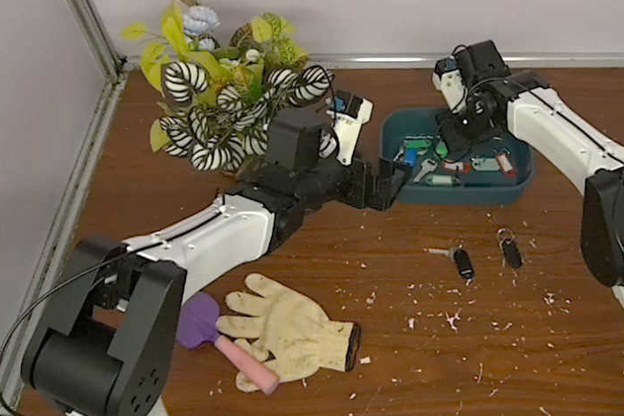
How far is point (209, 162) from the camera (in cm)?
84.2
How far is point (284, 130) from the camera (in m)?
0.725
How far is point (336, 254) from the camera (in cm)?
98.7
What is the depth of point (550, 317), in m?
0.917
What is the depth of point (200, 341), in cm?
87.5
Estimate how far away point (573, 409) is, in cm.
83.9
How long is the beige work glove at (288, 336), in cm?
20.4
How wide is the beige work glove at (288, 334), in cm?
10.0
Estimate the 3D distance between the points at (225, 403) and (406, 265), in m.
0.315
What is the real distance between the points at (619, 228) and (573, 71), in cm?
68.0
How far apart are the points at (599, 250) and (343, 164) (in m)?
0.331
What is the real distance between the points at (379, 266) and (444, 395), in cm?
20.8
